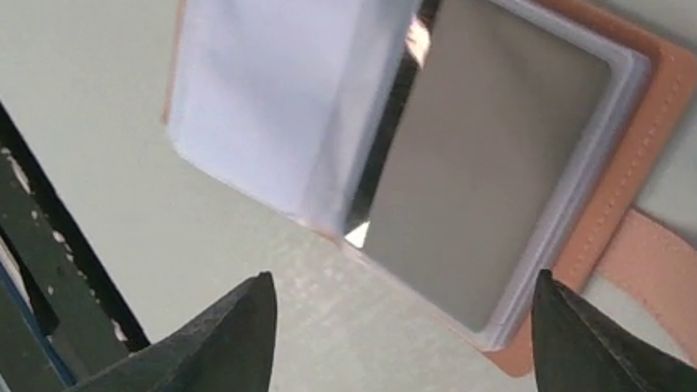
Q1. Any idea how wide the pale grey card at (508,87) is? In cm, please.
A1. 4.6cm

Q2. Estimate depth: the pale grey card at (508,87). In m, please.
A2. 0.180m

